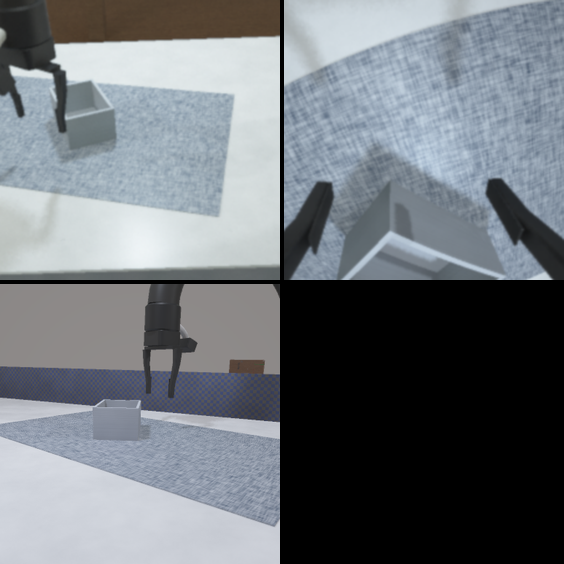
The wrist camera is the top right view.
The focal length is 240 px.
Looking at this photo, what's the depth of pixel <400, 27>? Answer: 149 mm or so.
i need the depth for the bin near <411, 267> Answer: About 228 mm from the camera.
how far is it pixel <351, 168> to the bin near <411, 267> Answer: About 129 mm, straight-line.
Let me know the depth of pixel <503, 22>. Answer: 154 mm from the camera.
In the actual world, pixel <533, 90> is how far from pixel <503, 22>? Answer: approx 58 mm
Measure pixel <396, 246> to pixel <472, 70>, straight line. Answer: About 175 mm.
